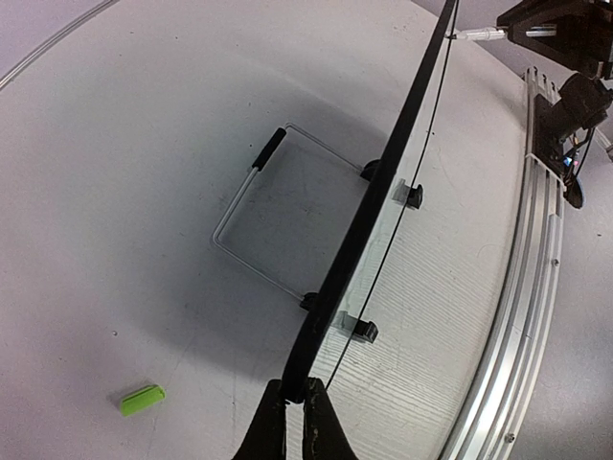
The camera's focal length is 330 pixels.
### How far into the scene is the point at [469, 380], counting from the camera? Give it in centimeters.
About 28.9 centimeters.

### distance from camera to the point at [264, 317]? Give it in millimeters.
About 277 millimeters.

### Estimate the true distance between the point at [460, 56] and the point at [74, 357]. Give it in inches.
About 28.4 inches.

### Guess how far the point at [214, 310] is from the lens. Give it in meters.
About 0.270 meters.

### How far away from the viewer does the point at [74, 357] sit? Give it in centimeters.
About 22.5 centimeters.

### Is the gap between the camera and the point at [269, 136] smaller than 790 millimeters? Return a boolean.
True

